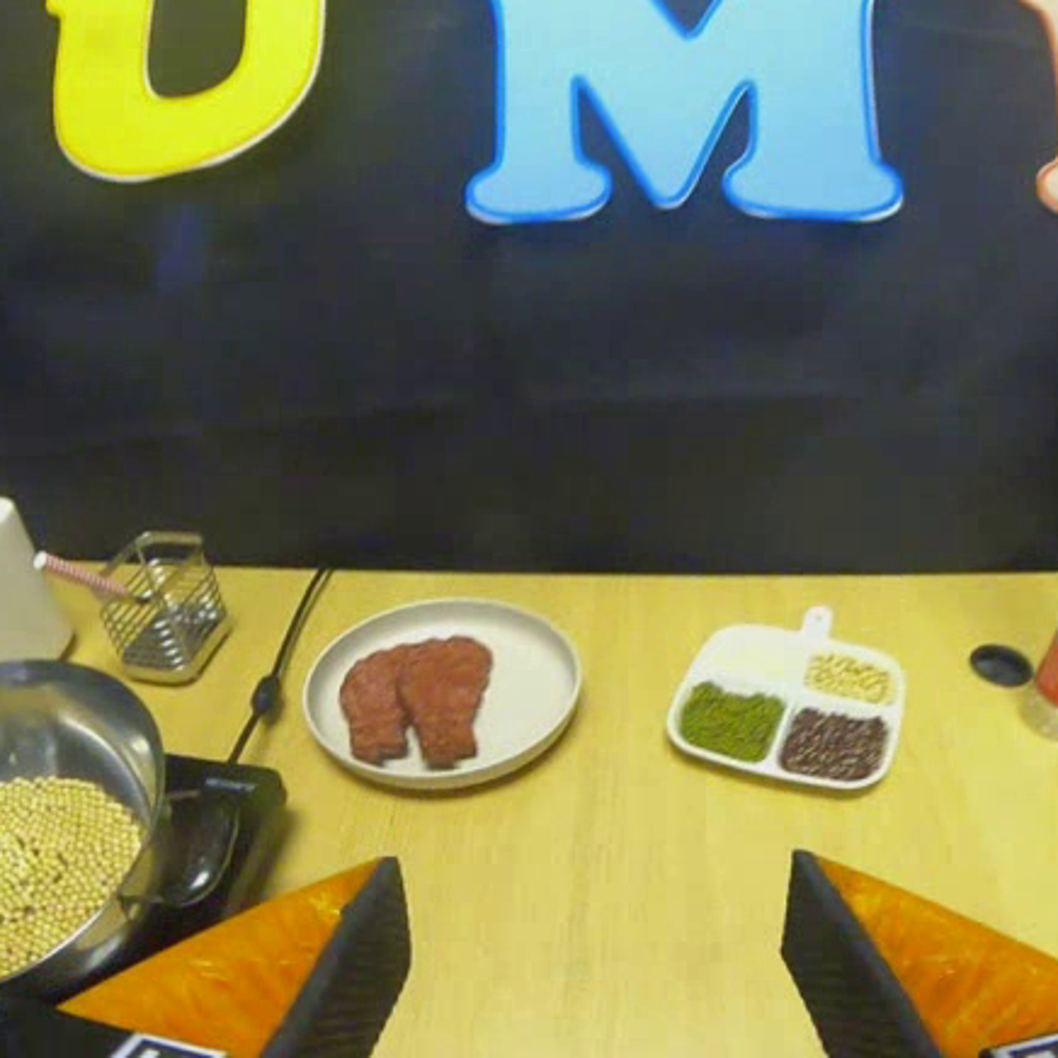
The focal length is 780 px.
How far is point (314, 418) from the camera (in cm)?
68.3
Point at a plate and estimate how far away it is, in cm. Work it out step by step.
Position in the image: (530, 695)
Edges: (305, 705), (578, 683)
Apparent span = √((578 − 305)² + (705 − 683)²) = 274 px
Actual span ≈ 20.9 cm
Distance from the camera = focal length × actual span ÷ apparent span = 780 × 20.9 ÷ 274 = 59.5 cm
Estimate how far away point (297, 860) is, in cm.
43.4
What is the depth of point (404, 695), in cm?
54.0
